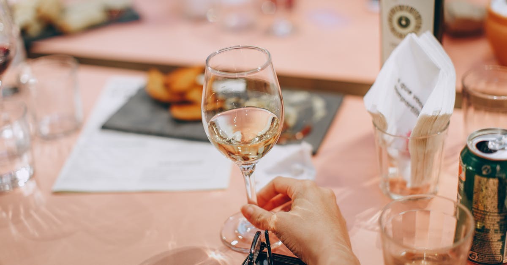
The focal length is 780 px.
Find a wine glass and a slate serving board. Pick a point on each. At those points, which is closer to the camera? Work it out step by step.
Wine glass: at (242, 120), depth ≈ 78.0 cm
Slate serving board: at (170, 127), depth ≈ 101.4 cm
Comparison: 78.0 < 101.4
Closer to the camera: wine glass
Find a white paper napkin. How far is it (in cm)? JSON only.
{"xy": [285, 164], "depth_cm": 88.8}
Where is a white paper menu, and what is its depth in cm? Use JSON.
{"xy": [136, 155], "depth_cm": 97.5}
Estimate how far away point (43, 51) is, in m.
1.279
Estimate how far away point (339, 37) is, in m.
1.239
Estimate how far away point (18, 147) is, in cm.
93.5
